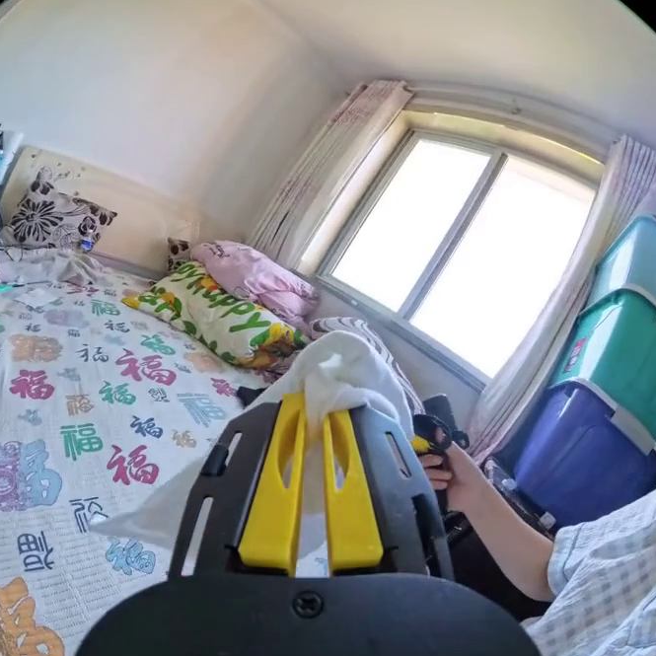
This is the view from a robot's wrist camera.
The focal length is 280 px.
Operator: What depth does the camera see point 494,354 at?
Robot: In camera coordinates, point 494,354 has a depth of 1.299 meters.
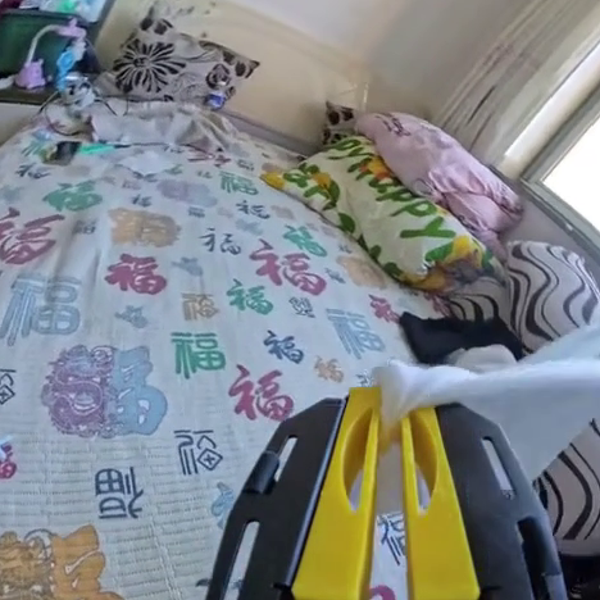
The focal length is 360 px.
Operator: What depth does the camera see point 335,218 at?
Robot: In camera coordinates, point 335,218 has a depth of 1.329 meters.
